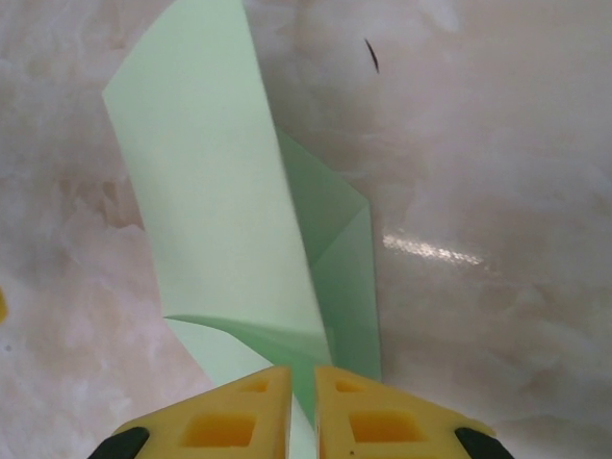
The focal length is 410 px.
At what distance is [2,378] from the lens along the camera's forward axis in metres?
0.227

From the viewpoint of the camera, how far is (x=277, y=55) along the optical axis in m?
0.149

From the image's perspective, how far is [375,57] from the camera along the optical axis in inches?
5.19

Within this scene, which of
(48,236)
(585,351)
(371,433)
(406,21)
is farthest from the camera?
(48,236)

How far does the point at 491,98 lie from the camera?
0.115 metres

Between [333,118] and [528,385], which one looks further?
[333,118]

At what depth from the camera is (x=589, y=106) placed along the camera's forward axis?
0.342 ft

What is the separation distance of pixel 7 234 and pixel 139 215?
11.2 cm

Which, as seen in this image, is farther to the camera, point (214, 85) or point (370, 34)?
point (370, 34)

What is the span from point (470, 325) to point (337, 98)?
0.082m

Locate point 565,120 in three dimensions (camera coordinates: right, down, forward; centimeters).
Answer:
(6.8, -2.8, 10.6)

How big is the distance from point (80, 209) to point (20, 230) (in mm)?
56

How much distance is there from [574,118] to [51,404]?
0.251 m

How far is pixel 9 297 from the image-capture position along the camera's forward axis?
228 millimetres

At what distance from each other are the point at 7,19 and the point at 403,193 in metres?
0.266

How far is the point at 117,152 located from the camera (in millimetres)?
189

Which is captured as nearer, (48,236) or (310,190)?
(310,190)

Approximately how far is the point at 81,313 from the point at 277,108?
13.8 cm

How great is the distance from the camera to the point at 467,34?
0.119 m

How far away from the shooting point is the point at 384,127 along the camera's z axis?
0.424 ft

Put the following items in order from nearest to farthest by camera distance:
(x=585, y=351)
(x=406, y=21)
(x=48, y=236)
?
(x=585, y=351), (x=406, y=21), (x=48, y=236)

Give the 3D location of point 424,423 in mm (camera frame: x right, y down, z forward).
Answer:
(19, 31, 65)

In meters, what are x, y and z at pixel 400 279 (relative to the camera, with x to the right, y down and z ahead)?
(0.028, 0.015, 0.124)
